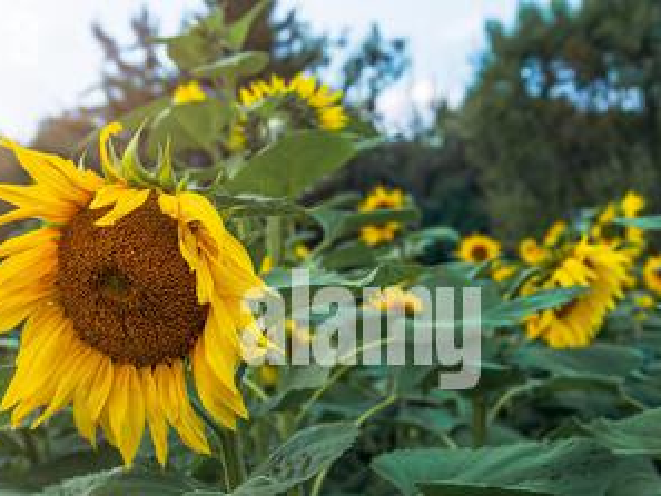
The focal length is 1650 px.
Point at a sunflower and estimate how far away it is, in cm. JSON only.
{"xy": [116, 303], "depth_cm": 116.2}
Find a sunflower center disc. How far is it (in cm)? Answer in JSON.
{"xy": [130, 288], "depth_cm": 114.1}
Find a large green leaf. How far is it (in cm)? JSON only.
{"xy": [530, 477], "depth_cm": 121.3}
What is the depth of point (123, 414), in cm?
118.0
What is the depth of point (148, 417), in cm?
118.3
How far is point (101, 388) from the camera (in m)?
1.19
